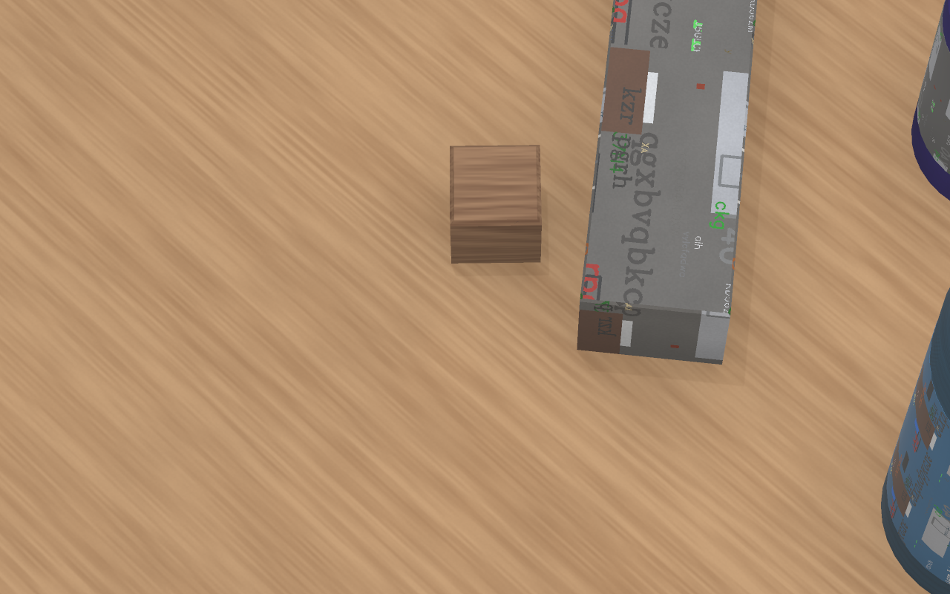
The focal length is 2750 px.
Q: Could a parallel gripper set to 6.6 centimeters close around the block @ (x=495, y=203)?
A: Yes
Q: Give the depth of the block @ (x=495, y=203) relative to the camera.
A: Close to 87.9 centimeters.
